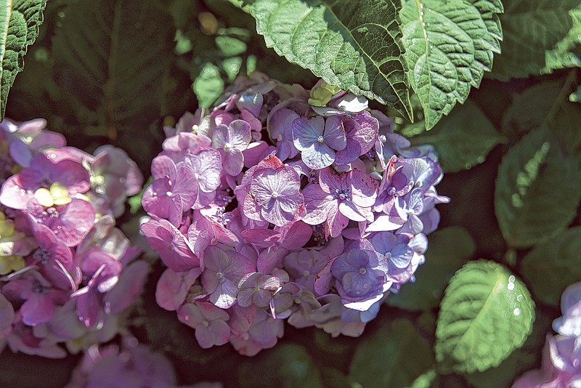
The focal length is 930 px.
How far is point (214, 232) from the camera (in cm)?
42.1
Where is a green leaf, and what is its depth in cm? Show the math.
Position in the image: (481, 317)
Endpoints: (454, 370), (506, 269)
Apparent size = sqrt((506 - 454)^2 + (370 - 269)^2) = 114 px
Physical size: about 6.4 cm
Distance from the camera = focal length * physical size / apparent size = 930 * 6.4 / 114 = 52.2 cm
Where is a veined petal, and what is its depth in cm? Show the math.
Position in the image: (307, 131)
Endpoints: (295, 146), (320, 116)
Apparent size = sqrt((320 - 295)^2 + (146 - 116)^2) = 39 px
Physical size: about 1.8 cm
Distance from the camera = focal length * physical size / apparent size = 930 * 1.8 / 39 = 42.9 cm
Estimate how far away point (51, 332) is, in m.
0.469
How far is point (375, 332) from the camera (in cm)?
55.2
